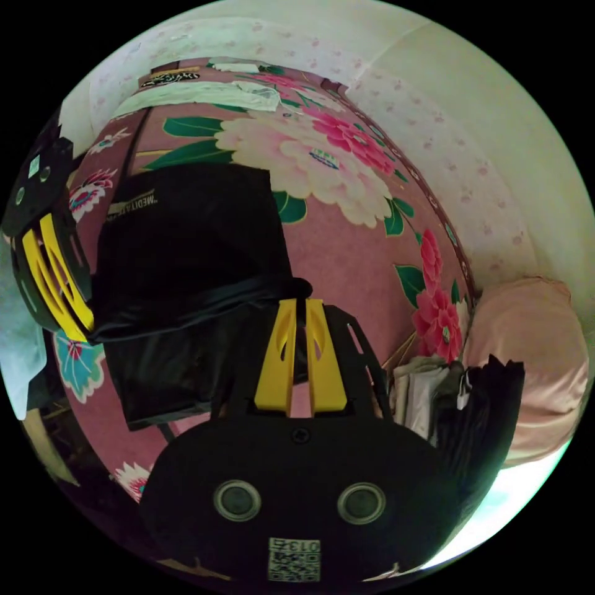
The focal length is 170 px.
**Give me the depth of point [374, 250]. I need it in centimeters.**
44.8 centimeters.

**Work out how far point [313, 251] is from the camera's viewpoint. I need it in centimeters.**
35.4 centimeters.

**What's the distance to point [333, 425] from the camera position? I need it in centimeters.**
4.7 centimeters.

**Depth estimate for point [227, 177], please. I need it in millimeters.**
289 millimeters.

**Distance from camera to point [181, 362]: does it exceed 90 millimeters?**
Yes.

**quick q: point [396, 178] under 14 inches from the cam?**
No.

